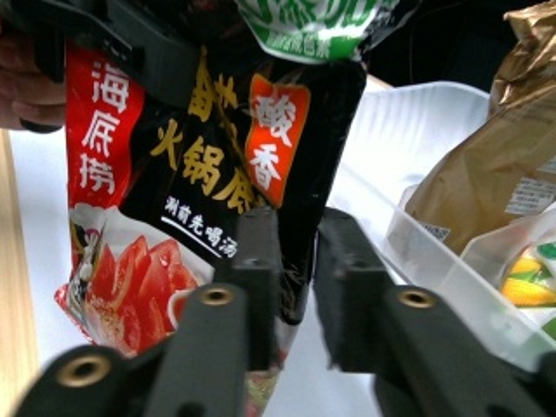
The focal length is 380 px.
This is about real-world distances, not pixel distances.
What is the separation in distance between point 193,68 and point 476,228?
200mm

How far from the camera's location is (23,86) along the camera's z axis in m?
0.180

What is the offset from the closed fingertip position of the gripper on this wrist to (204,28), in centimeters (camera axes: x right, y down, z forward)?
(-2.5, -6.2, 0.2)

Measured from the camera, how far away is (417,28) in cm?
134.6

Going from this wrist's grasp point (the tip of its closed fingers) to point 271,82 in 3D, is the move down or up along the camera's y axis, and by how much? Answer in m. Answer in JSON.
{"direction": "up", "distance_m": 0.042}

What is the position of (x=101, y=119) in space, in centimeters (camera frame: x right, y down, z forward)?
(-6.8, -3.4, 14.1)

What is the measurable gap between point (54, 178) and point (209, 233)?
0.280 m

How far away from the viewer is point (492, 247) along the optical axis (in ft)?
0.739

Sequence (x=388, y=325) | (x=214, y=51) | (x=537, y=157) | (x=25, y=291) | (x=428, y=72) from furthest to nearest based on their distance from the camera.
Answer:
(x=428, y=72), (x=25, y=291), (x=537, y=157), (x=214, y=51), (x=388, y=325)

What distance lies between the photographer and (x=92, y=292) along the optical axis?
6.47 inches

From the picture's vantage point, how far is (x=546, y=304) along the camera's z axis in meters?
0.198

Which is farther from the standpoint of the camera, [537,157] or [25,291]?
[25,291]

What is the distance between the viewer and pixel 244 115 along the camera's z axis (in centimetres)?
11.8

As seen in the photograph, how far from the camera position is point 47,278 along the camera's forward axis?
24.4 centimetres

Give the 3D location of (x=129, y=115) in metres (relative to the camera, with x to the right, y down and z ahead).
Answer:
(-0.055, -0.035, 0.138)

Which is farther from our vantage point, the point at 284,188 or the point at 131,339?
the point at 131,339

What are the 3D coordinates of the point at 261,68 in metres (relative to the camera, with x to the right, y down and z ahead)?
(-0.005, -0.041, 0.110)

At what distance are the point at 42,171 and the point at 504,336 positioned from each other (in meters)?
0.377

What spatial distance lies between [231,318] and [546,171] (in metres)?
0.213

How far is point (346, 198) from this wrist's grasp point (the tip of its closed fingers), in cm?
20.0

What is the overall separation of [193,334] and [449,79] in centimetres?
149.8

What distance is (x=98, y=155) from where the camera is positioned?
0.146 meters

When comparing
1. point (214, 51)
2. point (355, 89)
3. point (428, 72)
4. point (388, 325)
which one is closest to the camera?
point (388, 325)

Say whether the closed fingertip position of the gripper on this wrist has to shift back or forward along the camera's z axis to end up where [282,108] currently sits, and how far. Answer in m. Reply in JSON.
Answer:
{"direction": "back", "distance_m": 0.020}

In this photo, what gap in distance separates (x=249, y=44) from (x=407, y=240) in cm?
18.7

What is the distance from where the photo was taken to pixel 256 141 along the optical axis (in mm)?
97

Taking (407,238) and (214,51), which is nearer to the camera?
(214,51)
